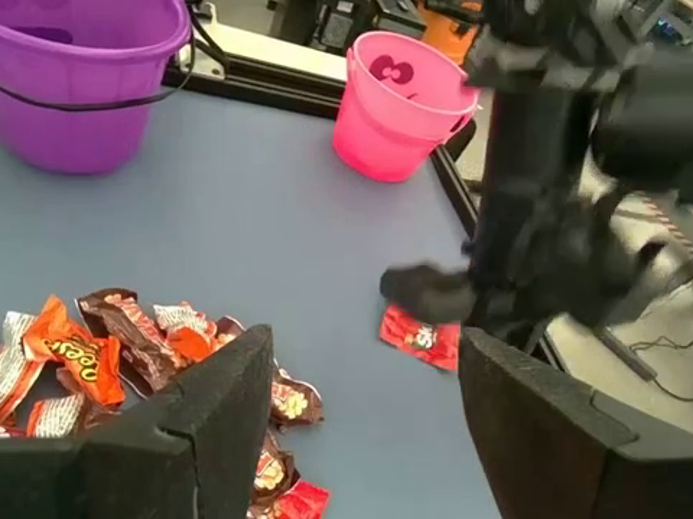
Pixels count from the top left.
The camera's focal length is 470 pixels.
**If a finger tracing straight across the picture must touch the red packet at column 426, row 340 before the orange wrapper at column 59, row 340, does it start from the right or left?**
Right

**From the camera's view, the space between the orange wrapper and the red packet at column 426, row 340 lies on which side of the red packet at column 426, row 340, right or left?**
Left

